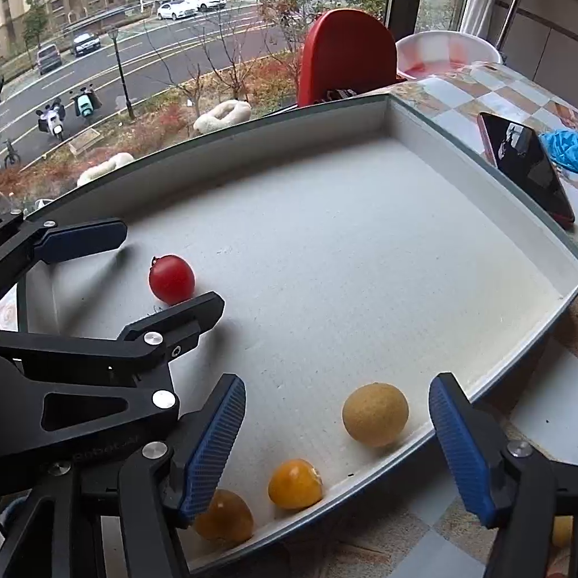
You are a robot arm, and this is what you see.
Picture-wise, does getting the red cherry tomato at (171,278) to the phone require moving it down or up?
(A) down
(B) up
(B) up
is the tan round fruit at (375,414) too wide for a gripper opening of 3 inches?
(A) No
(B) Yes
(A) No
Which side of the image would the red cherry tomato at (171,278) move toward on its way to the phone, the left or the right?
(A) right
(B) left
(A) right
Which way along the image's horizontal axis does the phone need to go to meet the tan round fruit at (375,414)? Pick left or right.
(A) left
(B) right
(A) left
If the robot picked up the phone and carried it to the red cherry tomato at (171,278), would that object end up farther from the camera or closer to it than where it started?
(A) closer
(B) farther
(A) closer
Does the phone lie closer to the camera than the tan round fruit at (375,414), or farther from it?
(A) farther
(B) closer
(A) farther
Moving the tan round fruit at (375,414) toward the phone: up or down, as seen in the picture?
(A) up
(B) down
(A) up
